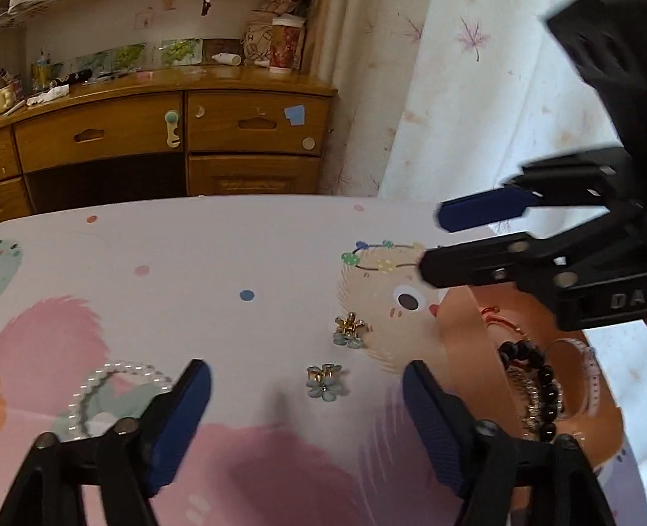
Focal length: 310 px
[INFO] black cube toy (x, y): Not visible.
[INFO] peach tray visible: True.
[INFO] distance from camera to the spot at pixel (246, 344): 189mm.
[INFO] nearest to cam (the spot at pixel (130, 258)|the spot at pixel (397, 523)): The spot at pixel (397, 523).
